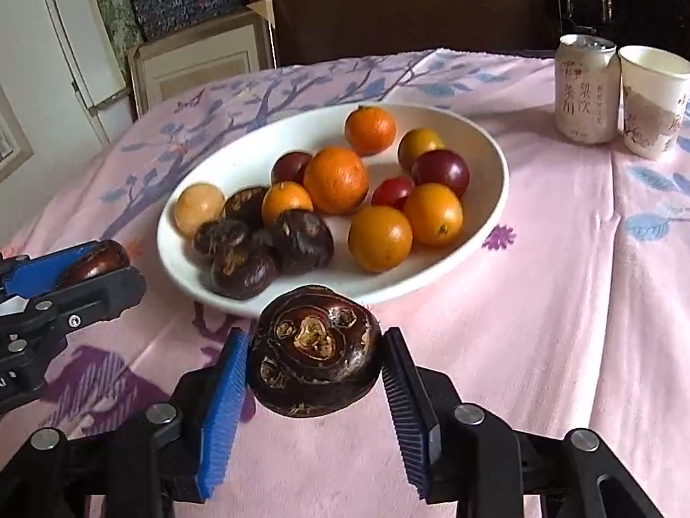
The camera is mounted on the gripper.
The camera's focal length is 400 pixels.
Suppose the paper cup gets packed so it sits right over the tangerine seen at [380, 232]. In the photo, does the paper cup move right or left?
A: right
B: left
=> B: left
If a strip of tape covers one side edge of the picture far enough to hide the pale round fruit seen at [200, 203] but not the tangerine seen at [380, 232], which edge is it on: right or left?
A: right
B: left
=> B: left
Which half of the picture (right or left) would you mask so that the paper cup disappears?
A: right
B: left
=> A: right
